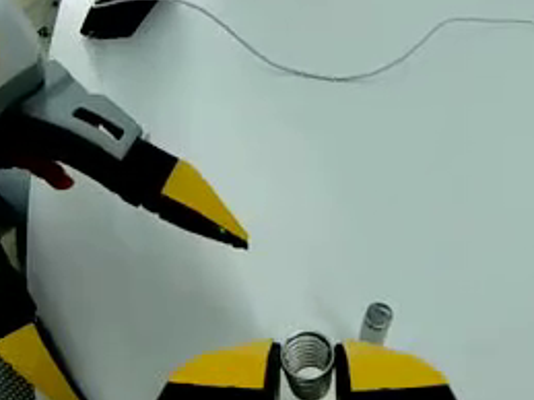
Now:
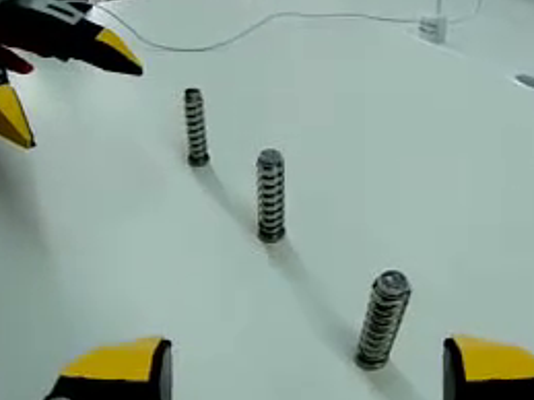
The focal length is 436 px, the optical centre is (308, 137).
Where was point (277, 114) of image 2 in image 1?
[467, 253]
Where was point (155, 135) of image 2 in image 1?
[289, 292]
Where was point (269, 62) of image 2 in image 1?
[439, 121]
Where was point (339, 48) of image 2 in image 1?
[523, 90]
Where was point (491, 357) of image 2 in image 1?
on the gripper
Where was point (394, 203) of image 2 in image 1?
out of view
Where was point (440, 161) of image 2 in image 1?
out of view
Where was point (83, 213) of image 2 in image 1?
out of view
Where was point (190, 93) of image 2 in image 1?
[372, 326]
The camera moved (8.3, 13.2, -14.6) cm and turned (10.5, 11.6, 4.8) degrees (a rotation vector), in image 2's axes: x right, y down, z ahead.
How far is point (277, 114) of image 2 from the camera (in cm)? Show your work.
In image 1: (467, 253)
Lens distortion: too large to triangulate
Depth ≈ 39.5 cm
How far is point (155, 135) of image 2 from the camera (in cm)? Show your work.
In image 1: (289, 292)
Lens distortion: too large to triangulate
Depth ≈ 35.4 cm
